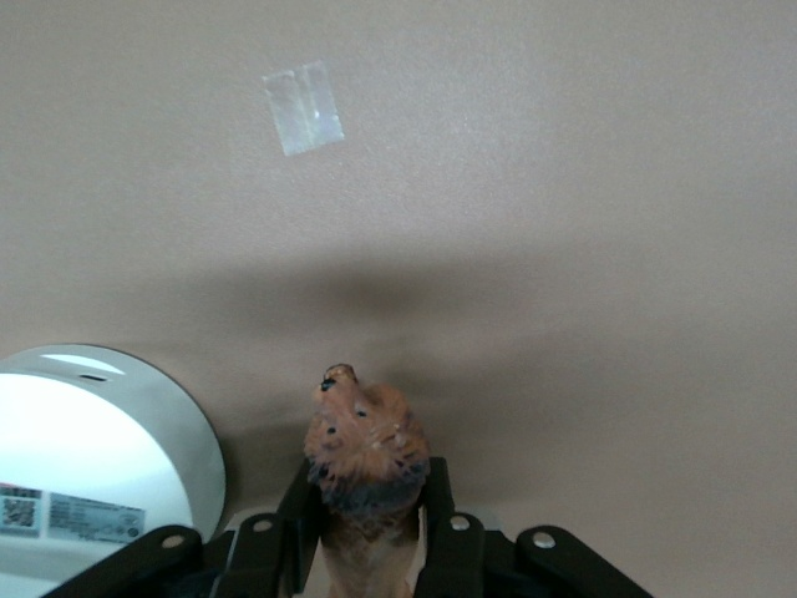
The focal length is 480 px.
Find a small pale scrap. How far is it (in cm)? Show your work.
Pixel: (300, 94)
Opposite edges: (292, 70), (316, 147)
Span in pixels = √((316 - 292)² + (147 - 70)²) = 81 px
Real span ≈ 2.9 cm
Distance = focal length × real span / span in pixels = 480 × 2.9 / 81 = 17.2 cm
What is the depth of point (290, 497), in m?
0.133
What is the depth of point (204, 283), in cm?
19.2
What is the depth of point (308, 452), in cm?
13.4
